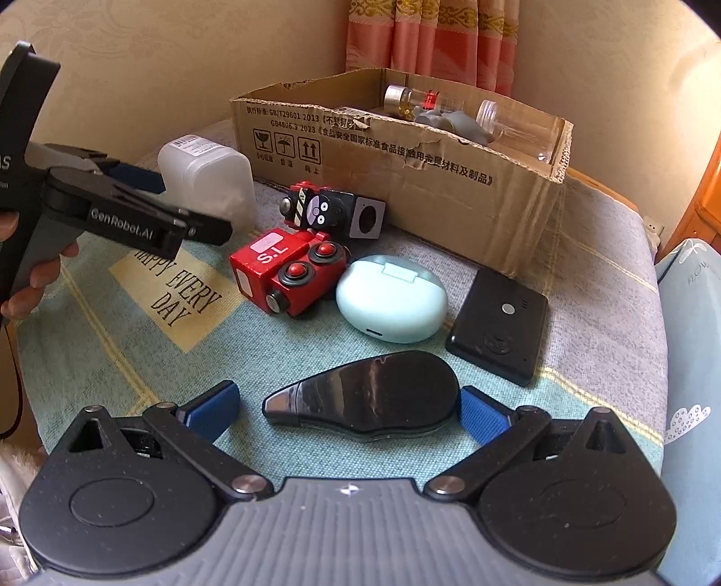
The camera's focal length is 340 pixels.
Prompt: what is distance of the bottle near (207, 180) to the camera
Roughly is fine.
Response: 18 cm

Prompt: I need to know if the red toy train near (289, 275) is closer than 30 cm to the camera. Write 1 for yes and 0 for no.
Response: 1

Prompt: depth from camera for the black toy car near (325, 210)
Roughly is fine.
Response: 18 cm

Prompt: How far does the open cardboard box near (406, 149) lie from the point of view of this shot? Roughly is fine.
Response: 18 cm

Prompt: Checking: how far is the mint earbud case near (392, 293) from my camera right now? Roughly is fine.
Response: 16 cm

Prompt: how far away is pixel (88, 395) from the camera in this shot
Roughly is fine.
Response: 14 cm

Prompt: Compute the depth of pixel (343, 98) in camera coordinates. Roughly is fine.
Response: 33 cm

